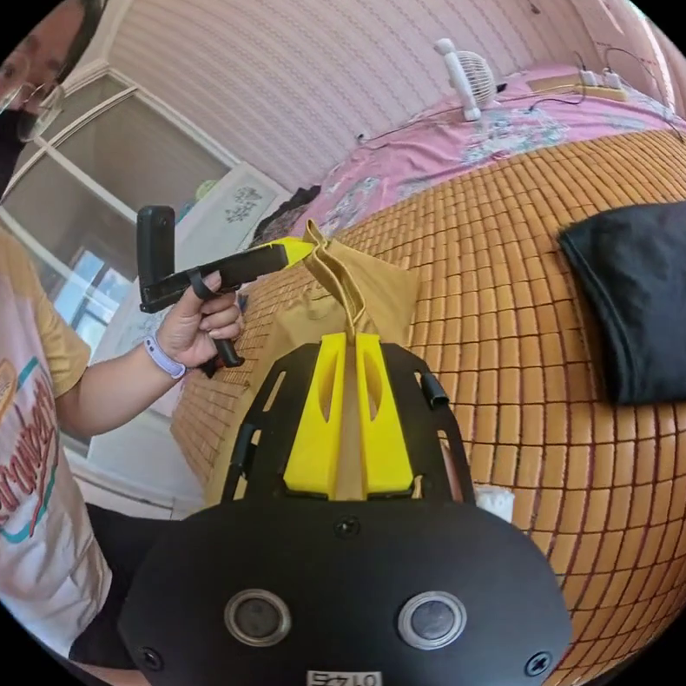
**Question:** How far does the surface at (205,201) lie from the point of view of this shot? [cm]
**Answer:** 123.9 centimeters

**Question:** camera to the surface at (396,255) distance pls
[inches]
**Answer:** 16.0 inches

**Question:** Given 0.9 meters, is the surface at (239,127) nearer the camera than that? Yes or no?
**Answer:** no

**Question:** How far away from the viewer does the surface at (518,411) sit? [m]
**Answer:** 0.176 meters

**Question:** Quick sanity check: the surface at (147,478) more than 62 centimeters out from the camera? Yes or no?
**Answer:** yes

